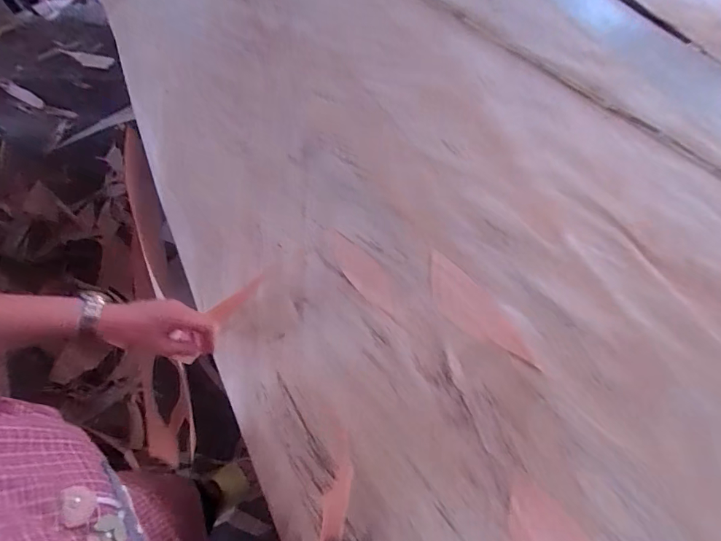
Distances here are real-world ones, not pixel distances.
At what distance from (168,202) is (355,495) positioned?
0.597 meters

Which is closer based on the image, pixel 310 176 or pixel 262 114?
pixel 310 176

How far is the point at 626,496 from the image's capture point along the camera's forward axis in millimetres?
530

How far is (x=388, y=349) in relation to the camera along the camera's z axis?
615 millimetres

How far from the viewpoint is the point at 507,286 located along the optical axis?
665mm

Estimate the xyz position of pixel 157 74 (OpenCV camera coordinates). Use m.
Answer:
(-0.491, -0.474, 0.979)

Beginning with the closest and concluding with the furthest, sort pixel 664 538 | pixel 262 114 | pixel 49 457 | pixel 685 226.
pixel 49 457 < pixel 664 538 < pixel 685 226 < pixel 262 114

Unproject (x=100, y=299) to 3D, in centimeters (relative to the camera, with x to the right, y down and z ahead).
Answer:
(-31.1, 3.5, 48.6)

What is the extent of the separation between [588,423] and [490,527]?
0.200 meters

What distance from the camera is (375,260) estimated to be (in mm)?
673

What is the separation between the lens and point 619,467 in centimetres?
54.7

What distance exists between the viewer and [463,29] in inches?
38.01

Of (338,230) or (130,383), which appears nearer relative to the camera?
(338,230)

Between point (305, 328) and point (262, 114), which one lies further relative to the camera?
point (262, 114)

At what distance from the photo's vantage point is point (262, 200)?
0.750 metres

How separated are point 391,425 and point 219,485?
849mm

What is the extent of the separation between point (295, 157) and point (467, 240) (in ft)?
1.178

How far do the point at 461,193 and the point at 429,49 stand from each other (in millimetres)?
479

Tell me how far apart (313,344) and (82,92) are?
2.068m

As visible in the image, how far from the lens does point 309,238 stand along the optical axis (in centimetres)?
69.6

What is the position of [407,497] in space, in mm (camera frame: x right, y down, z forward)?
(61, 292, 521)

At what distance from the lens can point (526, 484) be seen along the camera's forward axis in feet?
1.741

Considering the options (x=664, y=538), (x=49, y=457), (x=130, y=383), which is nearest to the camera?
(x=49, y=457)
